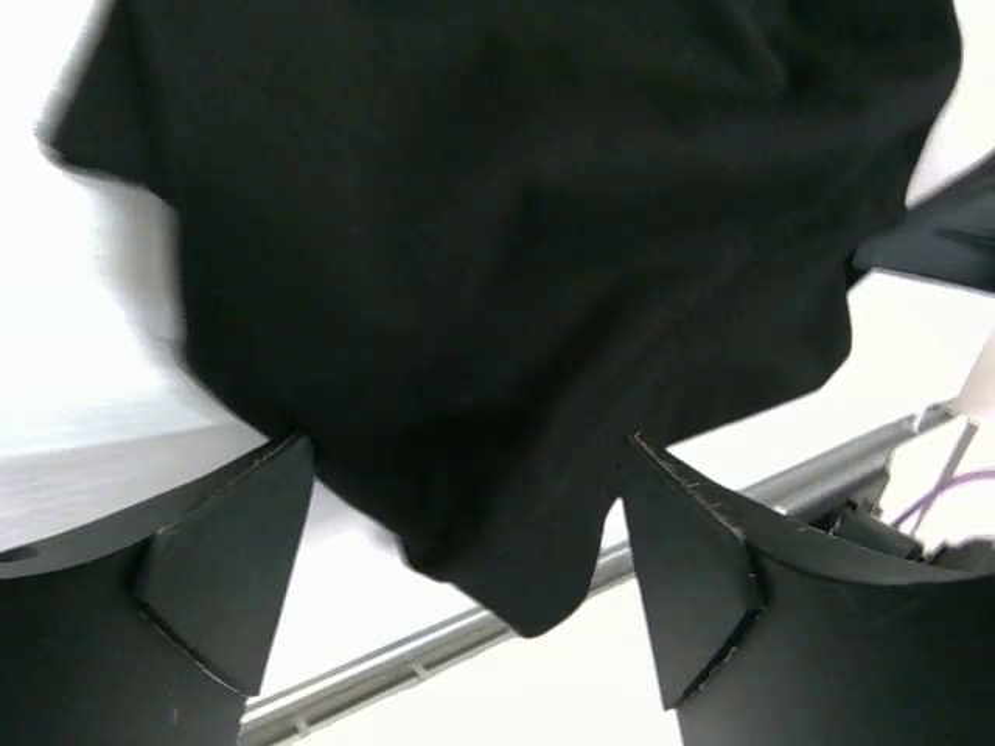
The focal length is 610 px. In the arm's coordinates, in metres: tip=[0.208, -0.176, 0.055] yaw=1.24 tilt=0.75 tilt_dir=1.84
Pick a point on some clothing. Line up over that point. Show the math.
Clothing: at (498, 311)
Where the gripper would land: (402, 399)
Offset right in the image ≈ 0.033 m
Offset up in the image ≈ 0.019 m
Image right, in the arm's axes = (cos(yaw), sin(yaw)) = (cos(1.24), sin(1.24)) = (0.325, 0.946)
Image up, in the arm's axes = (-sin(yaw), cos(yaw)) = (-0.946, 0.325)
Move = offset right * image right + offset up * image up = 0.033 * (0.325, 0.946) + 0.019 * (-0.946, 0.325) = (-0.007, 0.037) m
Goal = tip + move = (0.208, -0.176) + (-0.007, 0.037) = (0.201, -0.139) m
Distance to move = sqrt((-0.007)^2 + 0.037^2) = 0.038 m
Lined up to begin with (within 0.02 m)? 0.038 >= 0.02, so no
